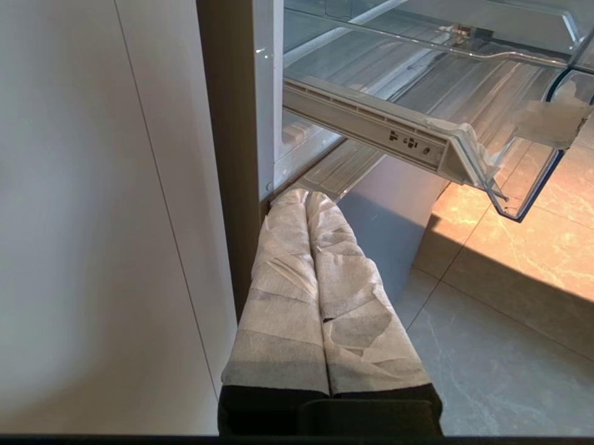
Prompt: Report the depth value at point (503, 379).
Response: 112.1 cm

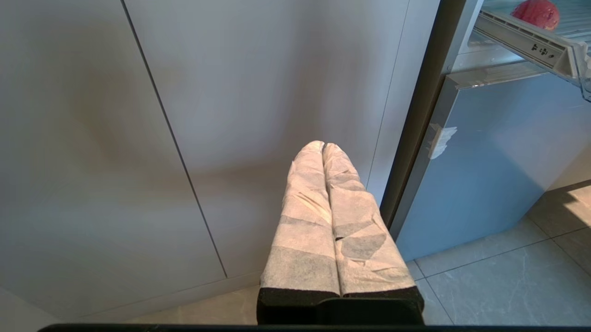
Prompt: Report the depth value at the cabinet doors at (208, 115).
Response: 55.1 cm

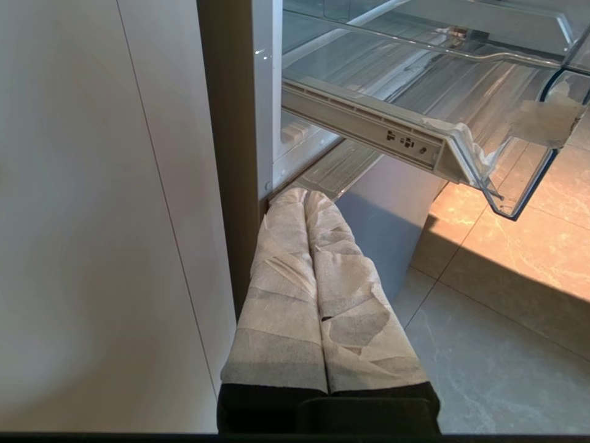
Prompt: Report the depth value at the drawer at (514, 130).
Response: 32.3 cm

